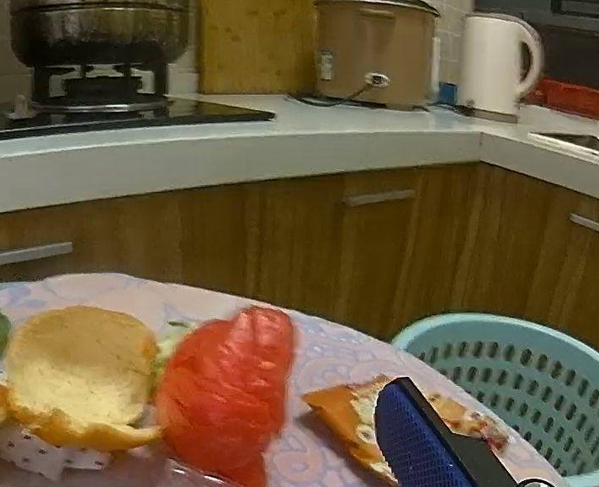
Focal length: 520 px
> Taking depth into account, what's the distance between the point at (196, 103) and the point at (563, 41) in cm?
108.1
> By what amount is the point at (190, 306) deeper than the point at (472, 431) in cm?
12.3
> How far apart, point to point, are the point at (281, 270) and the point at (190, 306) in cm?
26.8
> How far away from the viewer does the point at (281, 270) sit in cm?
64.8
